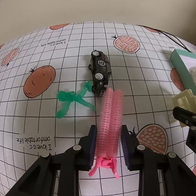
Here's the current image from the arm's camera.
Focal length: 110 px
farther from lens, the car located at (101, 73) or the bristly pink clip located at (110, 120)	The car.
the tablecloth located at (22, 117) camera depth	14 cm.
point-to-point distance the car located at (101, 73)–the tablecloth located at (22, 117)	14 cm.
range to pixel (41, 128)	13 cm.
